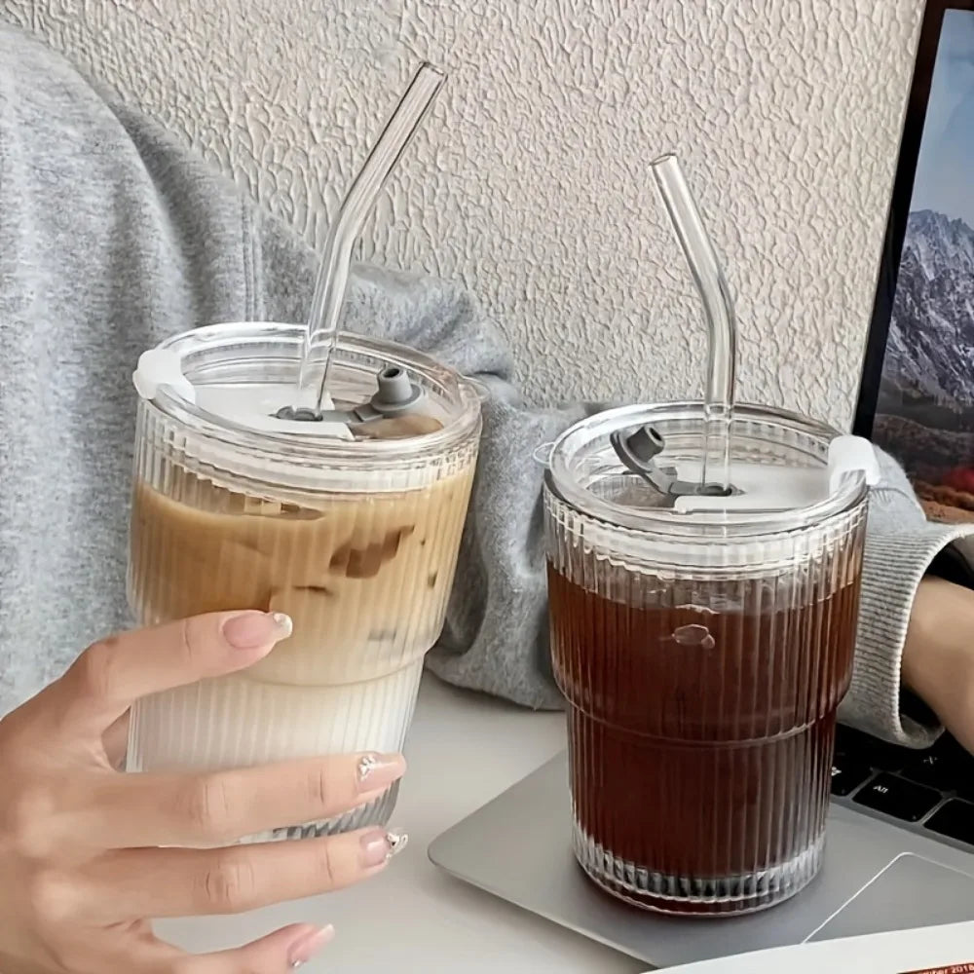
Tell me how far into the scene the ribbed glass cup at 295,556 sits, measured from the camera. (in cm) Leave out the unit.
51.4
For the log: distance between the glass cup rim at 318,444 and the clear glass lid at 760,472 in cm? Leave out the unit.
12.4
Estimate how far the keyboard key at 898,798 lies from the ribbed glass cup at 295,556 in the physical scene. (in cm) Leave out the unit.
20.8
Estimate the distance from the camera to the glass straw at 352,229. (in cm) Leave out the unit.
54.6
